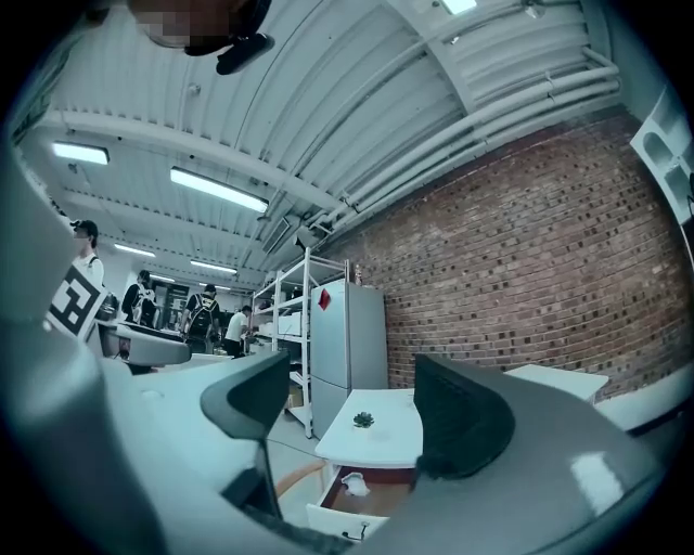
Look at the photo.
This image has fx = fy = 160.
Tell me the distance from the camera to point (407, 213). Measure in meters. Number only.
1.59

Is point (400, 126) or is point (223, 252) the farther one from the camera?
point (223, 252)

Work out how far point (453, 285) is from the camera's viewpoint. Measure in meters. Number only.
1.15

